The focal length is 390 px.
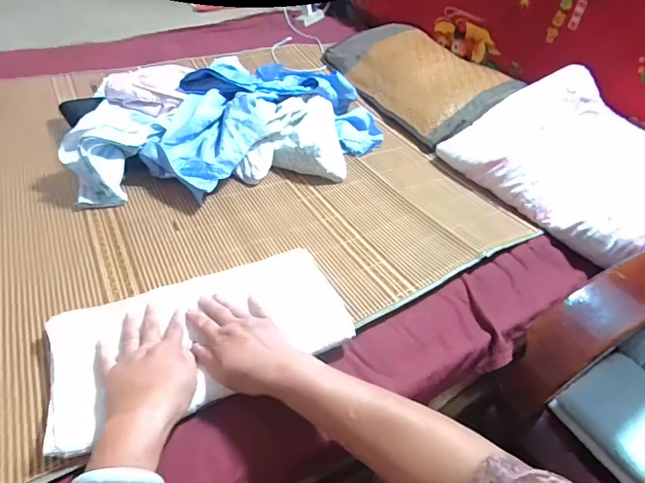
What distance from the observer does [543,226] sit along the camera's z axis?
700 millimetres

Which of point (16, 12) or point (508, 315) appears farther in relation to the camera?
point (16, 12)

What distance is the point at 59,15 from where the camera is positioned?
1508 mm

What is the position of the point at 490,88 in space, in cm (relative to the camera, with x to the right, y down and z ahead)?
(41.0, -37.3, 94.3)

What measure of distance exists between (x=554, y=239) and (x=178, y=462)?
0.680 m

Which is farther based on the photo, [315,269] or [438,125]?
[438,125]

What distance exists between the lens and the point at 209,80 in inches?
32.67

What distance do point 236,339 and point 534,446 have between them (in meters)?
0.509

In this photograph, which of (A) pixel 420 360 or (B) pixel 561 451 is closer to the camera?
(A) pixel 420 360

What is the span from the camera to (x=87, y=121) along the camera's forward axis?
68.6 centimetres

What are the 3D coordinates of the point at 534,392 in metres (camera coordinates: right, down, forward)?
(0.273, 0.195, 0.500)

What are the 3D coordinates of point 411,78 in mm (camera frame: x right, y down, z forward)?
(240, -440, 1046)

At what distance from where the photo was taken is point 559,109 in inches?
32.61

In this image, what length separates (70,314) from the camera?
484 millimetres

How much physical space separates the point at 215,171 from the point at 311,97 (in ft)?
0.963

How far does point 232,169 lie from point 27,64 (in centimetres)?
96.2

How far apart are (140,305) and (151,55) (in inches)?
46.16

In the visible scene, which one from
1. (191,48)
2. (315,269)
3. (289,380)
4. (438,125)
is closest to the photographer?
(289,380)

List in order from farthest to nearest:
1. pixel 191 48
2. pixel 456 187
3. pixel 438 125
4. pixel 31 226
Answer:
1. pixel 191 48
2. pixel 438 125
3. pixel 456 187
4. pixel 31 226

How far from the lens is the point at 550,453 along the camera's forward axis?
595 millimetres

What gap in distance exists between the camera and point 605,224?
646 millimetres

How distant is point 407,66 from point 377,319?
2.642 feet

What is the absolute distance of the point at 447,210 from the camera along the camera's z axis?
2.457 ft
